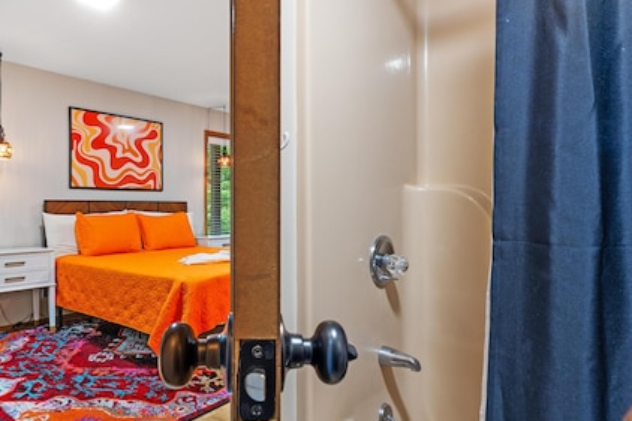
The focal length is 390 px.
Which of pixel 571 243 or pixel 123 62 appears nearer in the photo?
pixel 571 243

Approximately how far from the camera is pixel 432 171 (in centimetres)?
157

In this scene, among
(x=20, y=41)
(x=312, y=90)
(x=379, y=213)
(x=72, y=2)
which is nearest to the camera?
(x=312, y=90)

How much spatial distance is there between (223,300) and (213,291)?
12cm

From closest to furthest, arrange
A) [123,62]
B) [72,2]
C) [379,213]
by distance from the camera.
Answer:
1. [379,213]
2. [72,2]
3. [123,62]

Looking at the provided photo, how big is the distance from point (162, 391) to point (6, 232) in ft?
7.21

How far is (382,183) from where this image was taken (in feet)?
4.30

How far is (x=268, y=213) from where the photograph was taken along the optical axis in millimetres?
396

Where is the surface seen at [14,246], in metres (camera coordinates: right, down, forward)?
(-2.65, 0.32, 3.17)

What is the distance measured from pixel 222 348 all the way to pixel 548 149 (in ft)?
2.42

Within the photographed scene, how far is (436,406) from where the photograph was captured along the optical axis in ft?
4.70

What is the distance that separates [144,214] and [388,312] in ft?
10.5

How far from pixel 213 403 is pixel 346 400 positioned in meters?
1.35

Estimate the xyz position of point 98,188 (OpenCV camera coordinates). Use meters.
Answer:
(-2.21, -0.22, 3.77)

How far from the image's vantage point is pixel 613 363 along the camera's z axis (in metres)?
0.73

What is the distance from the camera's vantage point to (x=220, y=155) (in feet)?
16.0

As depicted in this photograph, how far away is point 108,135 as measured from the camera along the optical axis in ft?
12.6

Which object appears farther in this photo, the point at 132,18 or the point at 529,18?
the point at 132,18

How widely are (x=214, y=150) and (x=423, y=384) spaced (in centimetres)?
406

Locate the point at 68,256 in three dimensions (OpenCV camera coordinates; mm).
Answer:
(-2170, 409, 3206)

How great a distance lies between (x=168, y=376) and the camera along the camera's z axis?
41 cm

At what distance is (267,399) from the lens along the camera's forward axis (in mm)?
376

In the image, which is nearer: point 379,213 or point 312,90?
point 312,90
